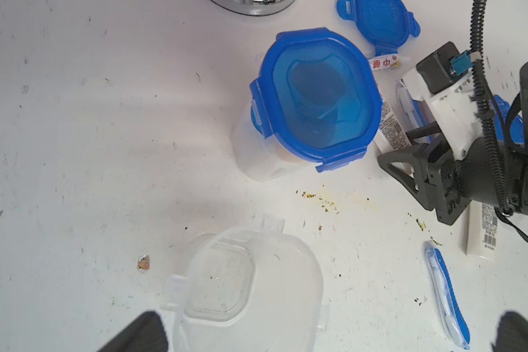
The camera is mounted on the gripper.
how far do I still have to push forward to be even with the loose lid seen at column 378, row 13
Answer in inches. 16.0 inches.
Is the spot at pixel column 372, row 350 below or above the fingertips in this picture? Below.
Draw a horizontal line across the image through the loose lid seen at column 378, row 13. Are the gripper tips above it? No.
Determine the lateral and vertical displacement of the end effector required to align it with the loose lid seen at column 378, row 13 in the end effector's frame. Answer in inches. Right 3.4 inches, up 0.5 inches.
